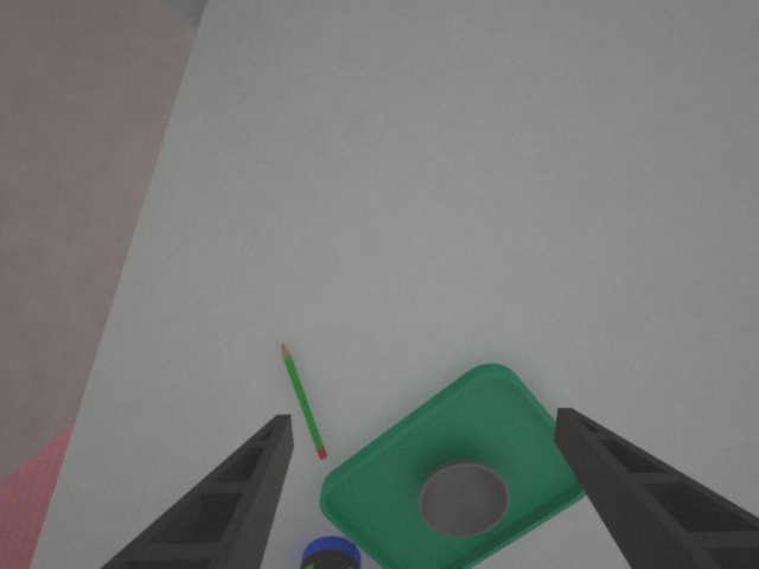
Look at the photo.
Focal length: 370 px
Q: How far must the end effector move forward until its tips are level with the tray at pixel (x=438, y=435) (cm)? No need to be exact.
A: 20
Q: How far must the end effector move forward until its tips are level with the pencil at pixel (x=303, y=402) (cm)? No need to be exact.
A: 19
Q: How far must the end effector move forward until its tips are level with the bowl at pixel (x=463, y=498) (cm)? No need to be exact.
A: 19
